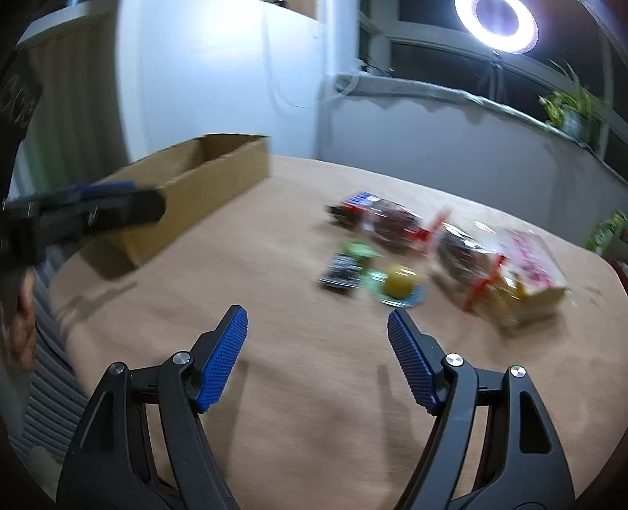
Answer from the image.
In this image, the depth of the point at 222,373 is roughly eight centimetres.
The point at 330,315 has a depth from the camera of sixteen centimetres.
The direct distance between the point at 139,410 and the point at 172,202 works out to twenty centimetres.
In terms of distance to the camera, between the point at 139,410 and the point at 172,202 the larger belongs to the point at 172,202.
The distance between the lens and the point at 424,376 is seven centimetres.
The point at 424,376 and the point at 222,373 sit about seven centimetres from each other.
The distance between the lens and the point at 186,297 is seventeen centimetres.
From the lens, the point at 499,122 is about forty-nine centimetres away.
